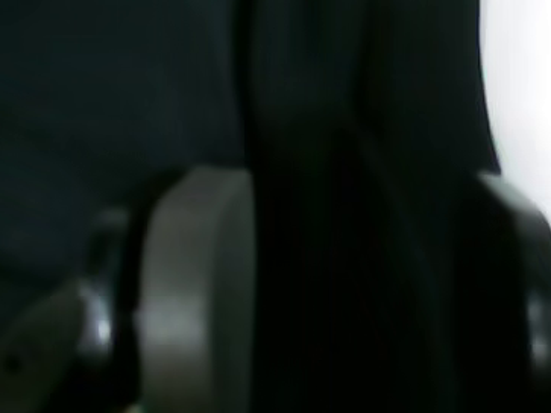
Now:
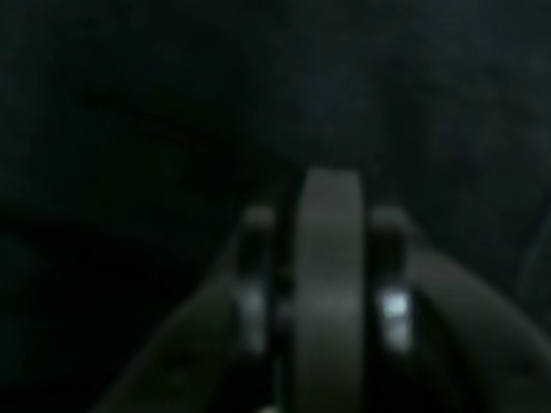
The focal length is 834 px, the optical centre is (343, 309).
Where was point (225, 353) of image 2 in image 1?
on the gripper
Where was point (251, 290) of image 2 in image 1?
on the gripper
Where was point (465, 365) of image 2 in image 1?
on the gripper
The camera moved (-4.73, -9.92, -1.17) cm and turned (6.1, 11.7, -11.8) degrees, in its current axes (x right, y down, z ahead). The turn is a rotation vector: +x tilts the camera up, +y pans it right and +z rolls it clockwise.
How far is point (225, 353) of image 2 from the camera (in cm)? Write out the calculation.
Match in image 1: it moves with the camera, so can't triangulate
Depth by eye ≈ 8.9 cm
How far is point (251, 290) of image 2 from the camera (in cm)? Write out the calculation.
Match in image 1: it moves with the camera, so can't triangulate
Depth by eye ≈ 9.8 cm
